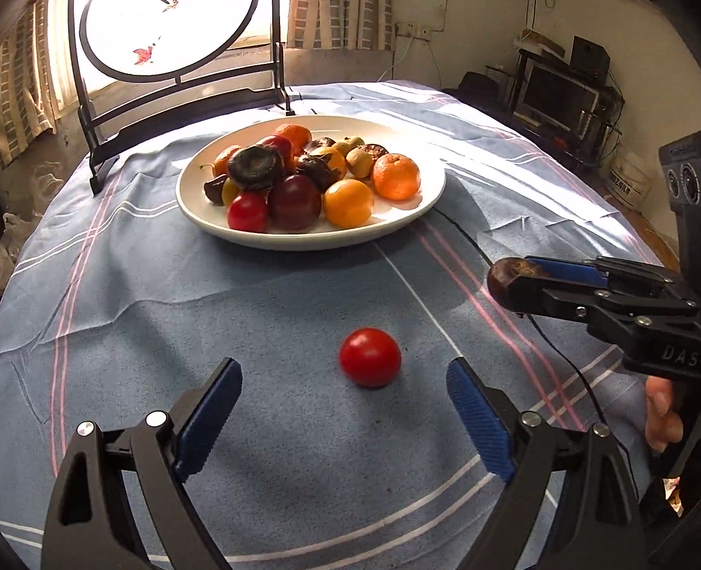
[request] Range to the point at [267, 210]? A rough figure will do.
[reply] 0.20 metres.
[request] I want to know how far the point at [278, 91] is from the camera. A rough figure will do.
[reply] 0.39 metres.
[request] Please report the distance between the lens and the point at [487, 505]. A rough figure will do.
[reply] 0.10 metres.
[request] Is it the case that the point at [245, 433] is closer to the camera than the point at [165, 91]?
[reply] Yes.
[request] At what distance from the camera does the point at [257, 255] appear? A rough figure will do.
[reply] 0.20 metres.
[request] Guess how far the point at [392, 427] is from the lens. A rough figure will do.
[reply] 0.13 metres.
